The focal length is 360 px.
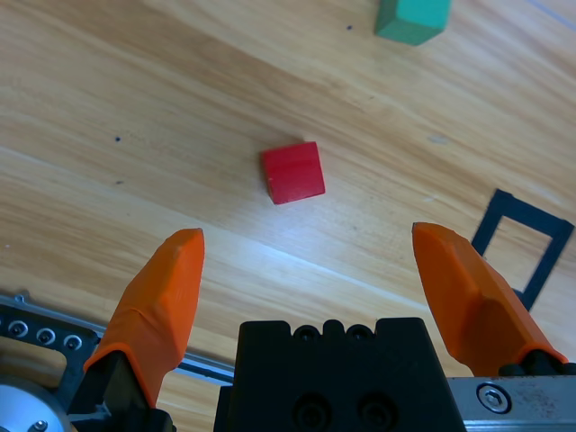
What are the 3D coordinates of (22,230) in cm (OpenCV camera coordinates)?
(-21.1, 1.0, 27.8)

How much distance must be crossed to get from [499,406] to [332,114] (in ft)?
0.856

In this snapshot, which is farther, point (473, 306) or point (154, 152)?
point (154, 152)

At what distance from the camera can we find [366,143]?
0.306 m

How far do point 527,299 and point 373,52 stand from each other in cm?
29.1

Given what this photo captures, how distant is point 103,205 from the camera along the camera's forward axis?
284 mm

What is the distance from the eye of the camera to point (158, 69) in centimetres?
27.1

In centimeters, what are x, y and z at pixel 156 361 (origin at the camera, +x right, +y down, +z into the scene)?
(-3.5, 3.9, 9.5)

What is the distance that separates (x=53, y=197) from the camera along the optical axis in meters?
0.277

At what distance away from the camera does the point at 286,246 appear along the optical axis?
31.3 centimetres

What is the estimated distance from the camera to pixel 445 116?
0.312m

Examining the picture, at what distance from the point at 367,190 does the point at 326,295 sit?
0.103 m

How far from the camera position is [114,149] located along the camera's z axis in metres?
0.277

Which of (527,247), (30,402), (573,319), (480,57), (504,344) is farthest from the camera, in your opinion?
(573,319)

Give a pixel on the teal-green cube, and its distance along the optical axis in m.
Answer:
[413, 18], 0.252 m

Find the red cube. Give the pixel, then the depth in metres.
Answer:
[292,172], 0.262 metres

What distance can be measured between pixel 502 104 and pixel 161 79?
29.6 cm

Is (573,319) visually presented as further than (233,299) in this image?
Yes

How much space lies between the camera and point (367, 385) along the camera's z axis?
64mm
